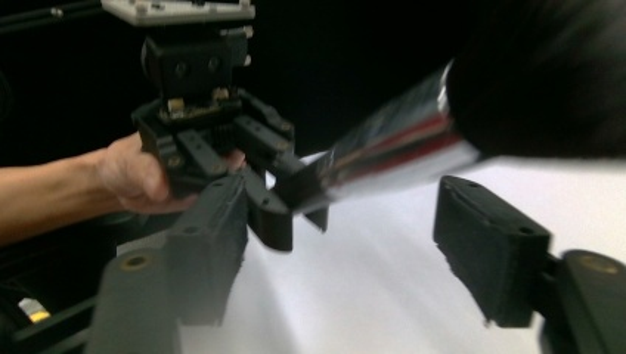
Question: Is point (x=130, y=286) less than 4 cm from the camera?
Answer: no

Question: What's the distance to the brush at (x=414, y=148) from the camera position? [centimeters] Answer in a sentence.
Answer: In camera coordinates, the brush at (x=414, y=148) has a depth of 6.5 cm.

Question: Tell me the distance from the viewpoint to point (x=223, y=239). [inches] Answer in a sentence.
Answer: Measured from the camera, point (x=223, y=239) is 3.1 in away.

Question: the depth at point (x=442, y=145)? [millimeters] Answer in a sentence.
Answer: Point (x=442, y=145) has a depth from the camera of 60 mm.

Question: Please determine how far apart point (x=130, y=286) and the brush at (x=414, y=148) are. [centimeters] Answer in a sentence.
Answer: A straight line from point (x=130, y=286) to the brush at (x=414, y=148) would be 6.2 cm long.

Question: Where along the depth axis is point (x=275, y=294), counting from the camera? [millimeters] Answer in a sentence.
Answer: Point (x=275, y=294) appears at a camera distance of 269 mm.

